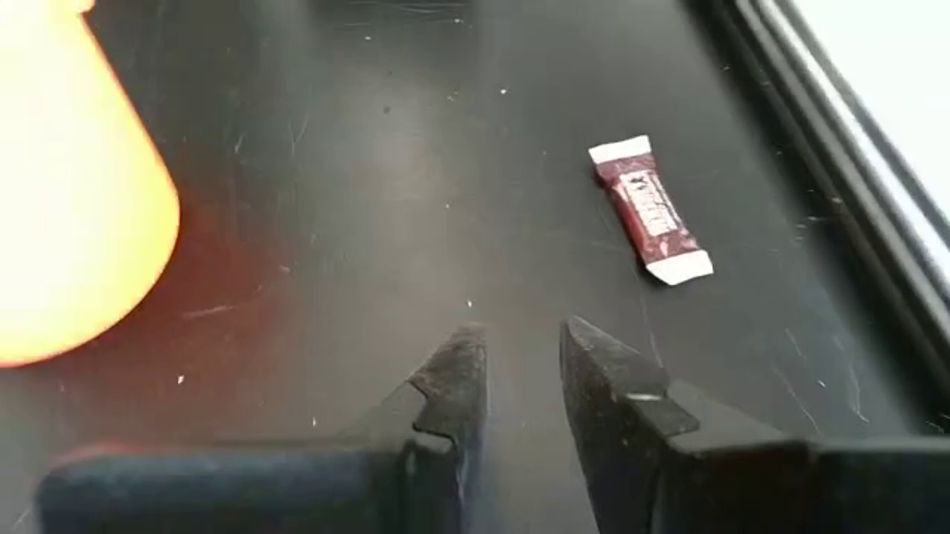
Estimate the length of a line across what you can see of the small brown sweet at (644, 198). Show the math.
Physical size ≈ 7.6 cm
Endpoints: (617, 143), (686, 281)
Apparent size = √((686 - 617)² + (281 - 143)²) = 154 px
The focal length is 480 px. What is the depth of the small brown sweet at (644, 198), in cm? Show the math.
Depth = focal length · physical size / apparent size = 480 · 7.6 / 154 = 23.7 cm
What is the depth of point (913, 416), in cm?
20.8
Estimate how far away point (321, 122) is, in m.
0.244
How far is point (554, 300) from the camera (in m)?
0.215
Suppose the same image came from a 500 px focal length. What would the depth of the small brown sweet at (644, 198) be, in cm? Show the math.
Depth = focal length · physical size / apparent size = 500 · 7.6 / 154 = 24.7 cm
